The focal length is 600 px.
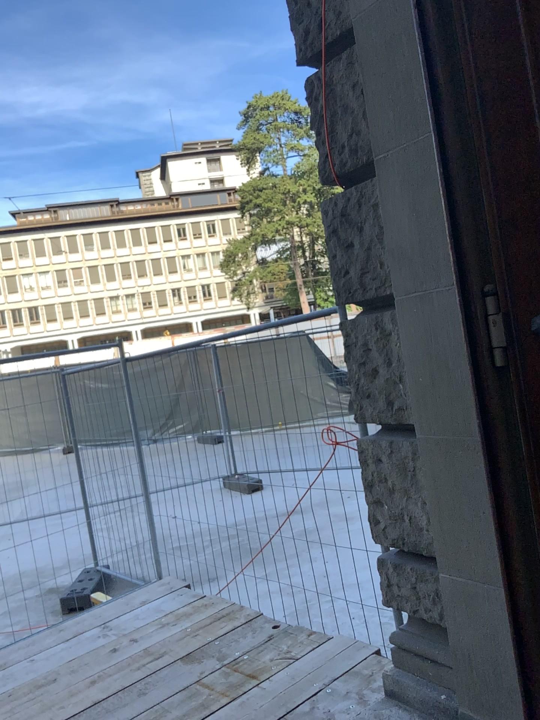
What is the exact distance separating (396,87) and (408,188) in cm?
34

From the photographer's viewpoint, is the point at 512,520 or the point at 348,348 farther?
the point at 348,348

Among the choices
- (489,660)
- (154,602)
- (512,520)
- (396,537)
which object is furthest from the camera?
(154,602)

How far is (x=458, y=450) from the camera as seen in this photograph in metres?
2.04

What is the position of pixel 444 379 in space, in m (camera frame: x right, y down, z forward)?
(0.60, 0.09, 2.06)

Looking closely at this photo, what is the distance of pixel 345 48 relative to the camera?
2248 mm

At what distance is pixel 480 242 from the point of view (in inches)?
66.4

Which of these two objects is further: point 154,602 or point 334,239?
point 154,602

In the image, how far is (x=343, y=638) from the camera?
332 centimetres

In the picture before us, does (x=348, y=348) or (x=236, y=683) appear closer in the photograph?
(x=348, y=348)

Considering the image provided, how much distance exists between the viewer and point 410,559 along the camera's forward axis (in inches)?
94.1

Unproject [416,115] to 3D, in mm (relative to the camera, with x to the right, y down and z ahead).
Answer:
(487, -782, 1988)

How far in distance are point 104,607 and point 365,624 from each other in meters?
1.72

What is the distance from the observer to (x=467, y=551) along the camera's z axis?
2.03 metres

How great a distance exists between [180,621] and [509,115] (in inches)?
126

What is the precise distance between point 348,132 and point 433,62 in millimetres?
601

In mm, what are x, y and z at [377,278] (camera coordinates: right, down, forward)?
(422, -287, 2348)

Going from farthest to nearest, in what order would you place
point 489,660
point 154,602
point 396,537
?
point 154,602
point 396,537
point 489,660

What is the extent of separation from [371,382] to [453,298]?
595 millimetres

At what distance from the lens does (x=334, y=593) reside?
14.3ft

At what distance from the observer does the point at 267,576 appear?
4914 millimetres

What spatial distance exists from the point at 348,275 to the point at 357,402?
527mm

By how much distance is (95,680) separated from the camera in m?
3.07
